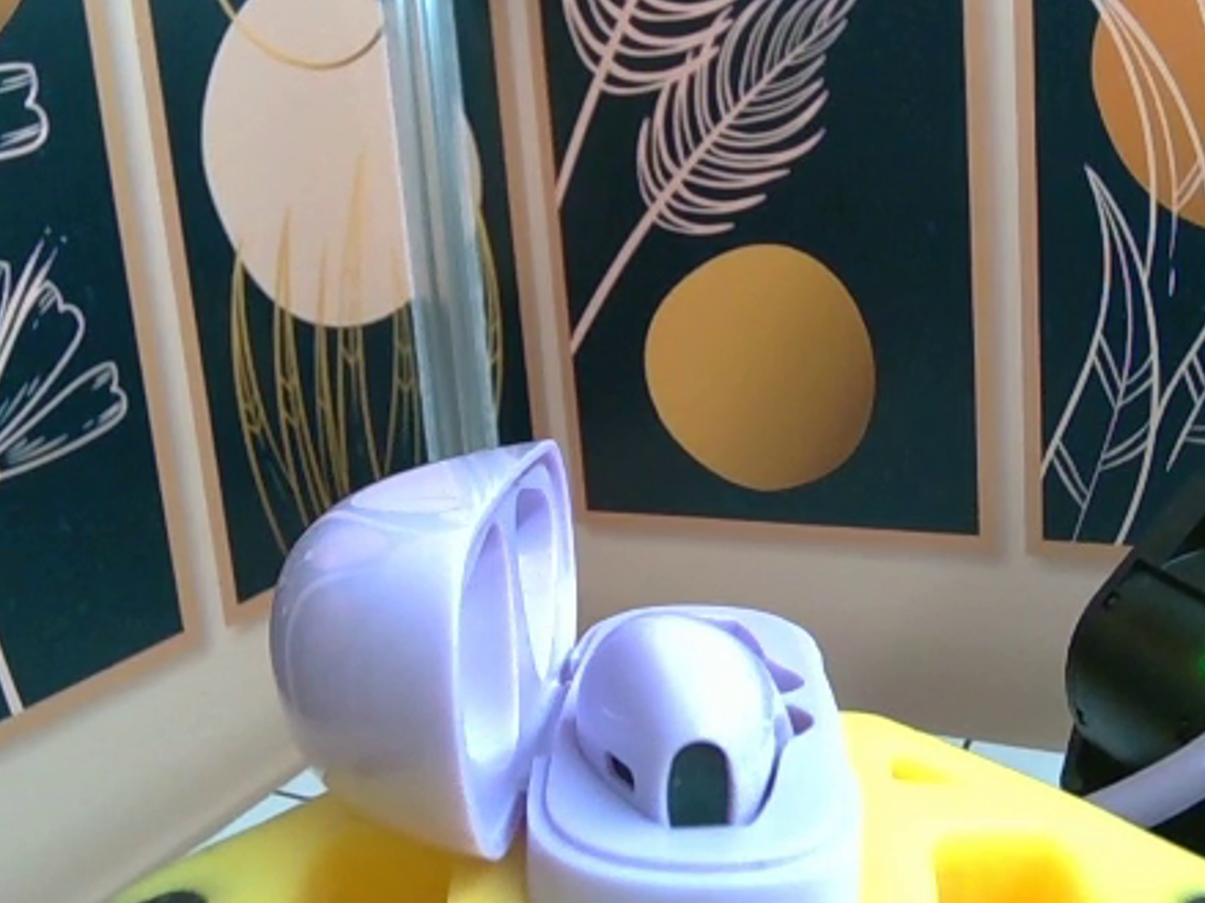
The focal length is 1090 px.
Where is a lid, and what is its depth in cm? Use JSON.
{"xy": [424, 599], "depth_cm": 6.5}
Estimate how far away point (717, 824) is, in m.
0.06
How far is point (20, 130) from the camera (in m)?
0.57
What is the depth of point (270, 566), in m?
0.73
